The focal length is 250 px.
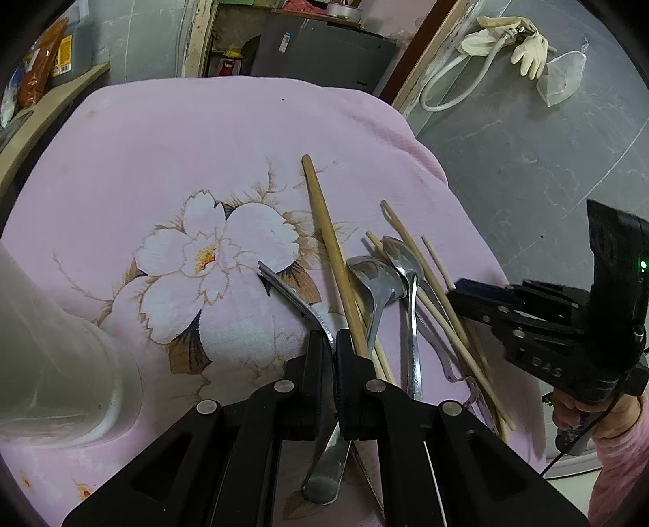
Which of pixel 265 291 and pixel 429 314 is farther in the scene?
pixel 429 314

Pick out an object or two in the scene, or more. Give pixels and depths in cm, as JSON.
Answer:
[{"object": "pink cloth", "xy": [183, 134], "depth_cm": 16.3}, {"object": "fork", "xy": [292, 290], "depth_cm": 13.2}]

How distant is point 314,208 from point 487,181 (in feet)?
2.454

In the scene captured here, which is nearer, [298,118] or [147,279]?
[147,279]

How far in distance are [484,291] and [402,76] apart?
902 millimetres

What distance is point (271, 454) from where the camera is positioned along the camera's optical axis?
0.167ft

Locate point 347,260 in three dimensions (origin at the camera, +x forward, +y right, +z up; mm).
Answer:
(161, 14, 9)

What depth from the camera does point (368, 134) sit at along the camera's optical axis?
264mm

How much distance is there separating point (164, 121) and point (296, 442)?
0.880 feet

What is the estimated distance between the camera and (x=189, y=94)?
193 millimetres

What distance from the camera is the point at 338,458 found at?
9.3cm

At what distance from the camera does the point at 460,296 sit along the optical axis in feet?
0.537

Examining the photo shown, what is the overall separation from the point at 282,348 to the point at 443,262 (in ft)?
0.497

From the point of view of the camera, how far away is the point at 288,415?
68 mm

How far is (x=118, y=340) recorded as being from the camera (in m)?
0.085

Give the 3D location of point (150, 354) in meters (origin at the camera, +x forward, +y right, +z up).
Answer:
(0.091, -0.082, -0.038)

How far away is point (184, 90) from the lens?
0.195 meters
